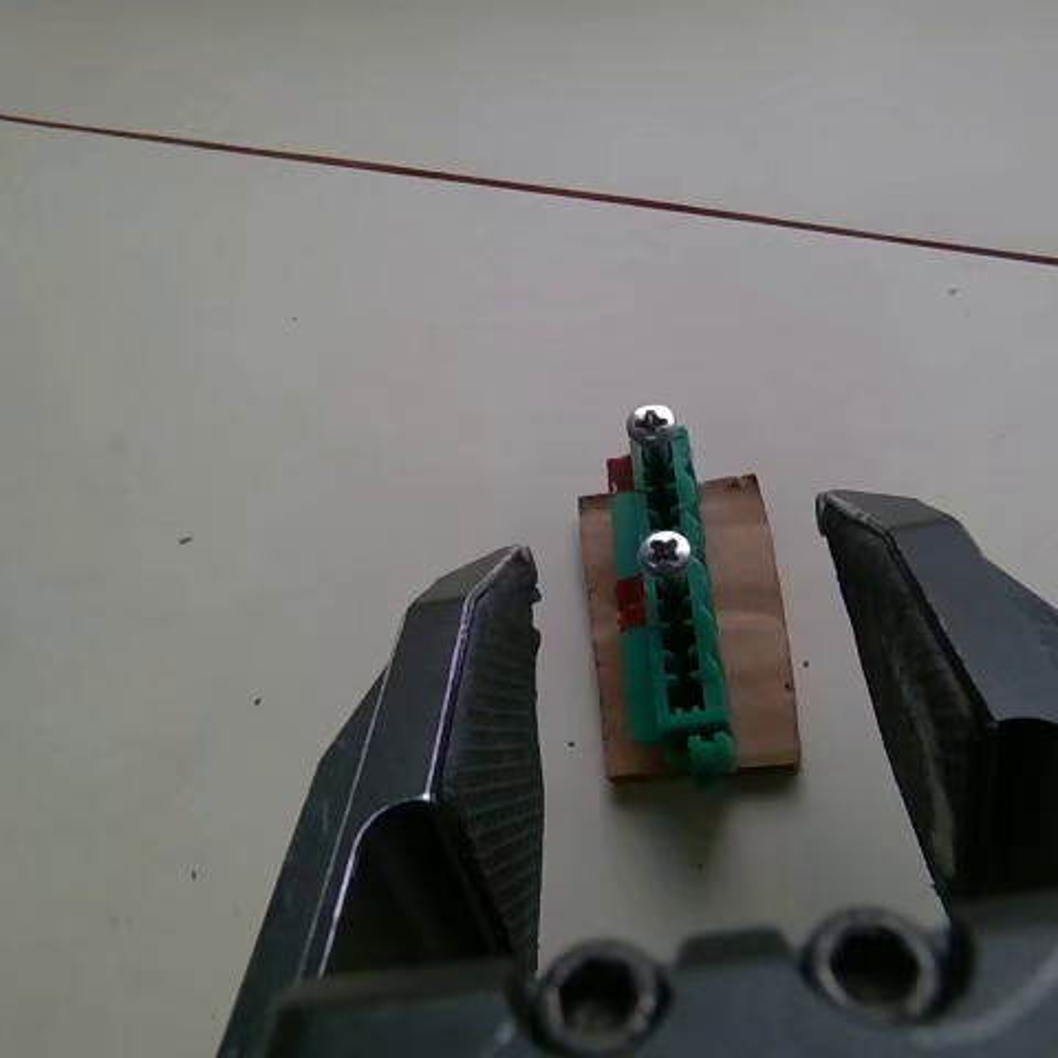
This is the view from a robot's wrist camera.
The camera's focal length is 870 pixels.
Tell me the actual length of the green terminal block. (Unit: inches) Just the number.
1.9
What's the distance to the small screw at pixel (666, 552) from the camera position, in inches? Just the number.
4.4
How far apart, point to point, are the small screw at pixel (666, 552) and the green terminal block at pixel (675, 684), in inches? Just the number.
0.7
